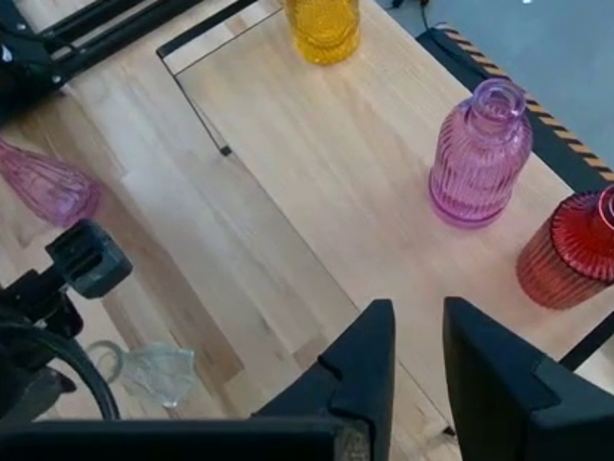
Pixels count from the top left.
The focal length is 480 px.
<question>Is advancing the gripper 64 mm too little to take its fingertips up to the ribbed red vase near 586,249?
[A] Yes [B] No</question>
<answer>[A] Yes</answer>
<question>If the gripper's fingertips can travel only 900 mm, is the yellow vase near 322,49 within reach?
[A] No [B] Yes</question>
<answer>[B] Yes</answer>
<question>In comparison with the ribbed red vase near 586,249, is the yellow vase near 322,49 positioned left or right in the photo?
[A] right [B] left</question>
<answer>[B] left</answer>
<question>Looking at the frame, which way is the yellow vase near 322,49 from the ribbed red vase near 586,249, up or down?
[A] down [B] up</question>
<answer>[B] up</answer>
